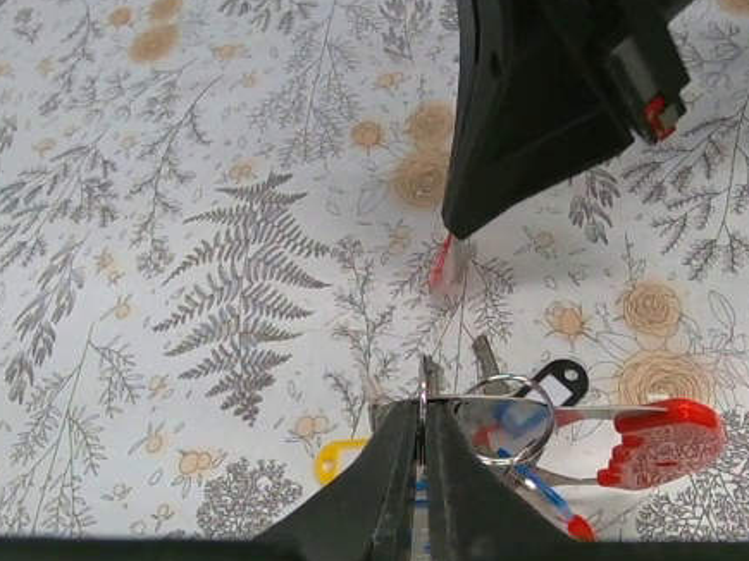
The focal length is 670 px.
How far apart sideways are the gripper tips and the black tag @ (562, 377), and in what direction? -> 6.1 cm to the right
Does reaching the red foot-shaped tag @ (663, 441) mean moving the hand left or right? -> Right
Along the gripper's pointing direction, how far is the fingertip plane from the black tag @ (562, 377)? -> 9.5 cm
